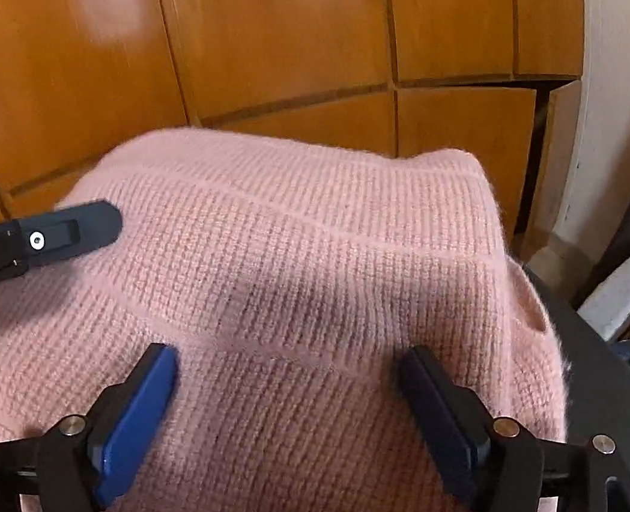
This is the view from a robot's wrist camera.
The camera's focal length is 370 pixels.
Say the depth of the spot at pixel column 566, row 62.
68.7 centimetres
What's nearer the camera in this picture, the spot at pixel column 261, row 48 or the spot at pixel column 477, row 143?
the spot at pixel column 261, row 48
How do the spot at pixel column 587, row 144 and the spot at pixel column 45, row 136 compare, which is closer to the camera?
the spot at pixel column 45, row 136
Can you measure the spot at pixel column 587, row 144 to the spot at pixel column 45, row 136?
127.0 centimetres
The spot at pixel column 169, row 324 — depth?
12.8 centimetres
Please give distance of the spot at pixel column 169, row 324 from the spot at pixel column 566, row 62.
103.3 centimetres
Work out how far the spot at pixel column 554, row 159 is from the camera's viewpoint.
83.4 centimetres
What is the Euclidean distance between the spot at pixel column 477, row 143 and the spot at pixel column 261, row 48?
48.7 centimetres
